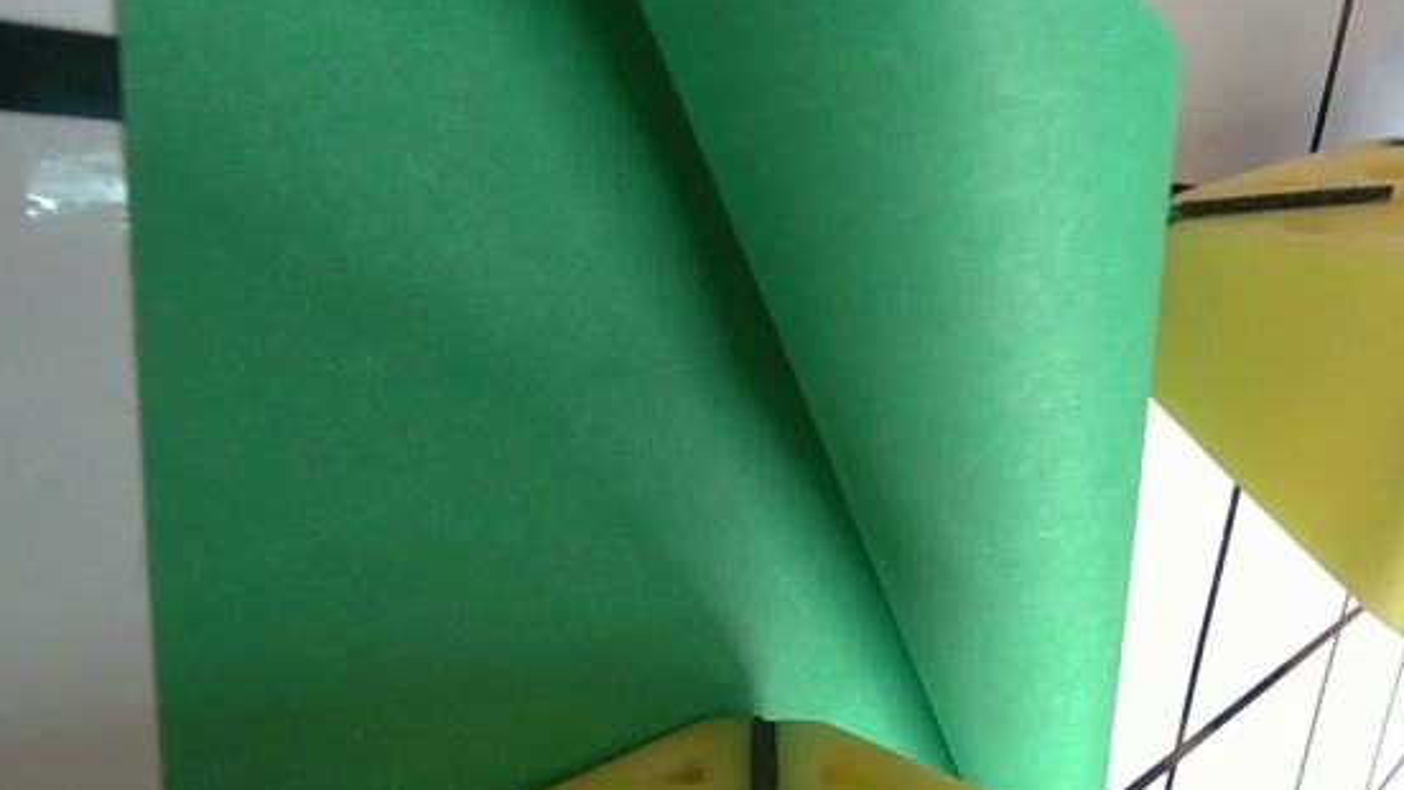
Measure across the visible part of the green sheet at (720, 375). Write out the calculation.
Real size ≈ 6.8 cm
Edges: (143, 397), (1147, 360)
Apparent size = √((1147 − 143)² + (397 − 360)²) = 1005 px
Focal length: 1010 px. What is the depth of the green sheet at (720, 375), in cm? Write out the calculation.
Distance = focal length × real size ÷ apparent size = 1010 × 6.8 ÷ 1005 = 6.8 cm
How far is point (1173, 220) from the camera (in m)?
0.10
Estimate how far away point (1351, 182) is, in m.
0.11
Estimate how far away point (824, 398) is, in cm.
7.9
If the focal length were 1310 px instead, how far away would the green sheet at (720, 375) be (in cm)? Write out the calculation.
Distance = focal length × real size ÷ apparent size = 1310 × 6.8 ÷ 1005 = 8.9 cm
